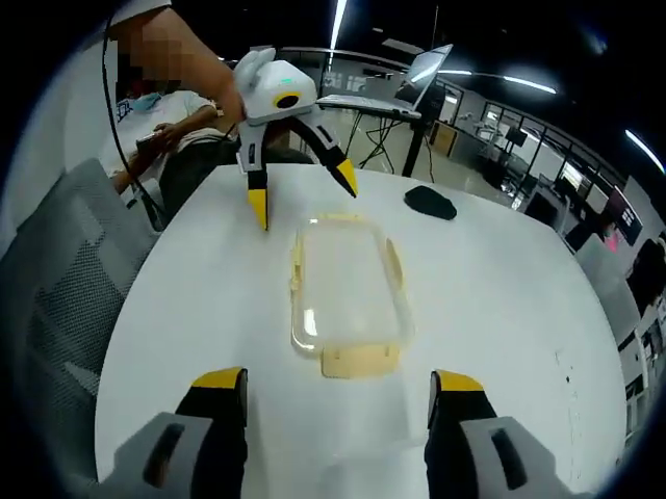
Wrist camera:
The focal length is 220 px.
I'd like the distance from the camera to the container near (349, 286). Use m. 0.223
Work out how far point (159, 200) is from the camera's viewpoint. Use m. 0.540
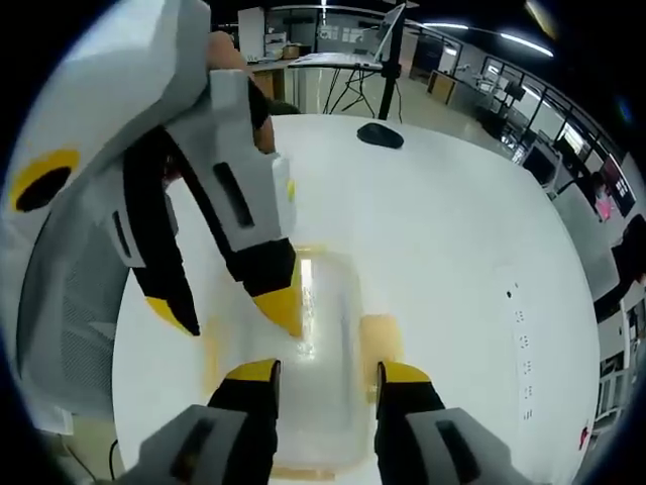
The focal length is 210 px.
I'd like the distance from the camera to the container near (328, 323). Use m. 0.215
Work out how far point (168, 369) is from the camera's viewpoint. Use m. 0.169
